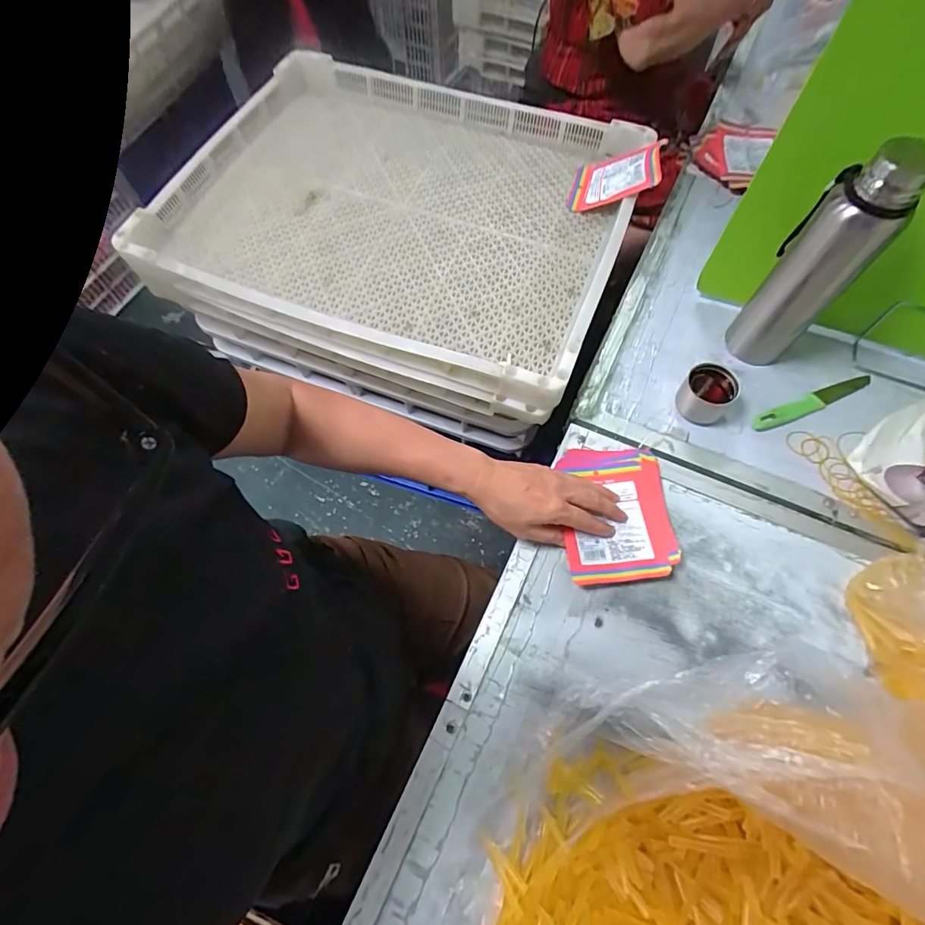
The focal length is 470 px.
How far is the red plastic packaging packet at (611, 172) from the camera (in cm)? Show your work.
Endpoints: (569, 210), (666, 140)
Actual size ~ 18.3 cm
Size in the image = sqrt((666 - 569)**2 + (210 - 140)**2) = 120 px
Distance from the camera = focal length * actual size / size in the image = 470 * 18.3 / 120 = 71.7 cm
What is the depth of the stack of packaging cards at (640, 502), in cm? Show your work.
Endpoints: (615, 450), (615, 584)
Actual size ~ 15.4 cm
Size in the image = 584 - 450 = 134 px
Distance from the camera = focal length * actual size / size in the image = 470 * 15.4 / 134 = 54.0 cm
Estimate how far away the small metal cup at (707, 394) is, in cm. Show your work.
Endpoints: (723, 366), (690, 422)
Actual size ~ 8.1 cm
Size in the image = sqrt((723 - 690)**2 + (422 - 366)**2) = 65 px
Distance from the camera = focal length * actual size / size in the image = 470 * 8.1 / 65 = 58.6 cm
